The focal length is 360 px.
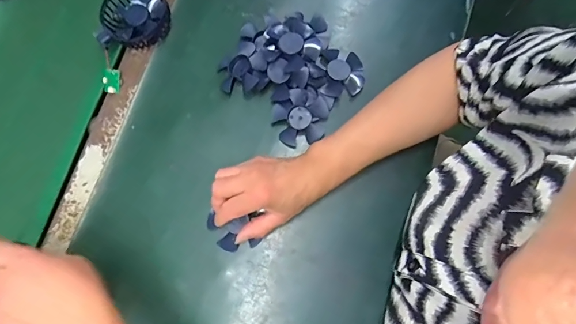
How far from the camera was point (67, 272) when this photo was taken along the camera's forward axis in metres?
0.329

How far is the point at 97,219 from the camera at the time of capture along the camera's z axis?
0.460 m

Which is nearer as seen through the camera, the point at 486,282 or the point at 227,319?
the point at 486,282

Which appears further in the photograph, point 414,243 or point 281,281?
point 281,281

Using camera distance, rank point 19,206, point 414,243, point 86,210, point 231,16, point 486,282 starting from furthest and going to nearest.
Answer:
point 19,206, point 231,16, point 86,210, point 414,243, point 486,282

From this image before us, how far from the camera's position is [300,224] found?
0.445 meters

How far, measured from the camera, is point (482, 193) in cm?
29.8

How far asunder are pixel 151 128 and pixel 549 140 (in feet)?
1.419

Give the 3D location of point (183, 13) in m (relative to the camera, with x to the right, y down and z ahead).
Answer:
(-0.144, -0.204, 0.496)

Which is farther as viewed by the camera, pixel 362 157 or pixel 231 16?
pixel 231 16

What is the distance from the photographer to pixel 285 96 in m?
0.463

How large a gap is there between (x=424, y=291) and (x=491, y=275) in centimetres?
5.5

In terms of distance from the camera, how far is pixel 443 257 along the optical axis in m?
0.316

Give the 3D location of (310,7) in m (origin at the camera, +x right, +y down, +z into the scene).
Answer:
(0.032, -0.215, 0.502)

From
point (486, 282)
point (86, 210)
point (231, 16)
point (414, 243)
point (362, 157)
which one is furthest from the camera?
point (231, 16)

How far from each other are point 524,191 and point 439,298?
4.28 inches

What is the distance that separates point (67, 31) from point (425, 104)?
51.9cm

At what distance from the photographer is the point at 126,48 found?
1.605 ft

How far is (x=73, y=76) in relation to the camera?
563 mm

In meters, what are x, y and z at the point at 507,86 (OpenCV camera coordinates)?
(0.200, -0.068, 0.328)

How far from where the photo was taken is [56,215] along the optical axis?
456 millimetres

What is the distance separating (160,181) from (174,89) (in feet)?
0.412

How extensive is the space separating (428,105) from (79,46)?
51.0 cm
